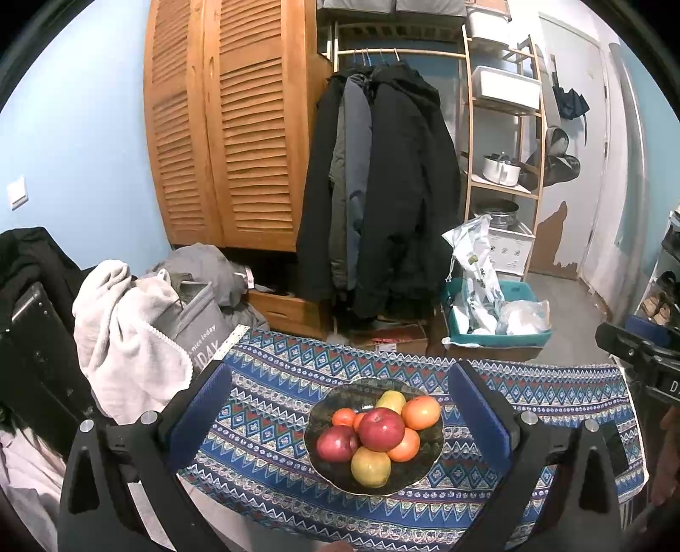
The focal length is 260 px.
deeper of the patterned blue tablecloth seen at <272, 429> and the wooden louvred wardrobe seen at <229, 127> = The wooden louvred wardrobe.
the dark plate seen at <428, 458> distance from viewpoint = 0.344 metres.
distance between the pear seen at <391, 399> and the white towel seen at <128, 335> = 0.530 metres.
